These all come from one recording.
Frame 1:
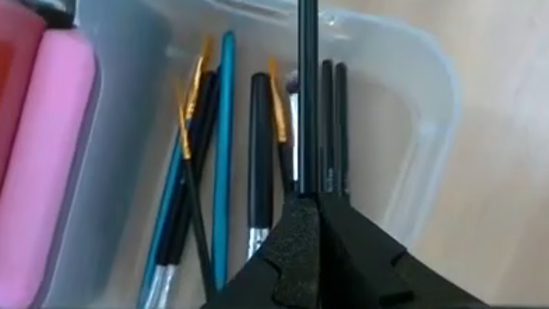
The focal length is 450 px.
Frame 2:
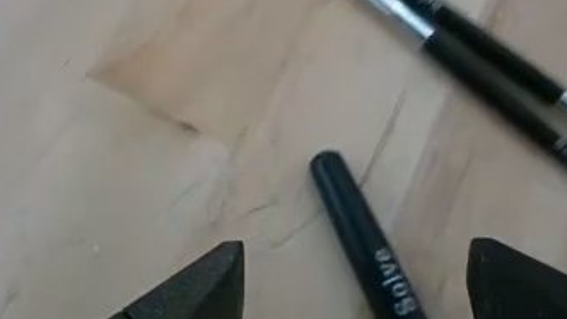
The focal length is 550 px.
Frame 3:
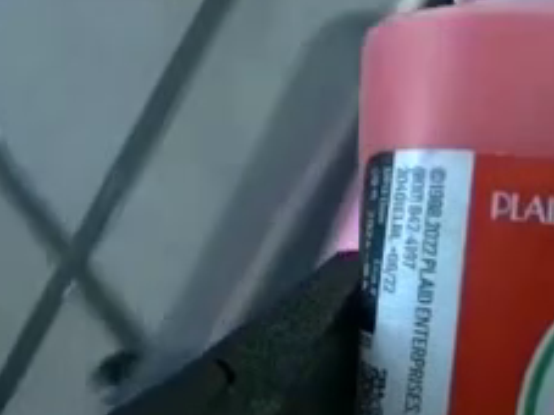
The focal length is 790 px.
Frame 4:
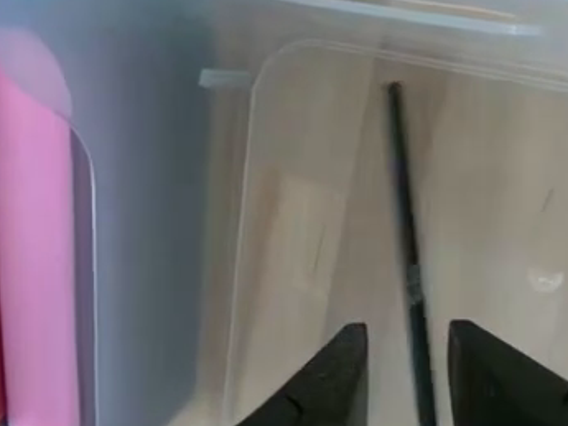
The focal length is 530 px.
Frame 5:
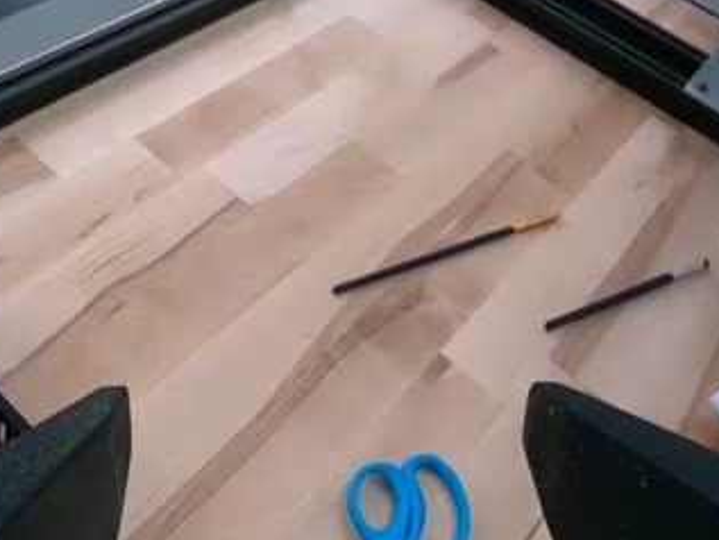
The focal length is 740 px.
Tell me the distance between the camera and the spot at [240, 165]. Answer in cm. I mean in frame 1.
23
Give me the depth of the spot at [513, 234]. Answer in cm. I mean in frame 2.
14
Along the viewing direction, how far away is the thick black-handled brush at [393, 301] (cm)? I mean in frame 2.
13
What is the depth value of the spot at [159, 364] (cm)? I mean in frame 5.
34
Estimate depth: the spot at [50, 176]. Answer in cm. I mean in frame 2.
14
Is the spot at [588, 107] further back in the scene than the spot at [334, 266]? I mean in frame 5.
Yes.
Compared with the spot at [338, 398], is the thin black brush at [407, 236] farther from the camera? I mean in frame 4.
Yes.
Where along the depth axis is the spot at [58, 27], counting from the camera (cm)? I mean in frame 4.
12
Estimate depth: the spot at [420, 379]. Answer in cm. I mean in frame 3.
8
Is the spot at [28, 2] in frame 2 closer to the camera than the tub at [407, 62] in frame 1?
Yes.
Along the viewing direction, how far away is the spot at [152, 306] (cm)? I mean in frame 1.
24
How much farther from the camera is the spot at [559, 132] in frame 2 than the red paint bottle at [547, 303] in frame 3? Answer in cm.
8
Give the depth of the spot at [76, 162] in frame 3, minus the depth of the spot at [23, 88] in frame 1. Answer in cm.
178
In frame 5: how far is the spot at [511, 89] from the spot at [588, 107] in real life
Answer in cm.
6
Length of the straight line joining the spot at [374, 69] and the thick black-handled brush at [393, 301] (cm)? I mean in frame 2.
6
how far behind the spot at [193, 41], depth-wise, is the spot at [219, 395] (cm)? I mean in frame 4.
4
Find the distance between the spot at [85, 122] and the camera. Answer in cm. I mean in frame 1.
19
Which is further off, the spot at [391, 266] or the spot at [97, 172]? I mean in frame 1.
spot at [97, 172]
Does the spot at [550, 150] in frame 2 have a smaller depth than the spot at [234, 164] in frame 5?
Yes.
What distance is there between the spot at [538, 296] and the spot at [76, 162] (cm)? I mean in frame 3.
198
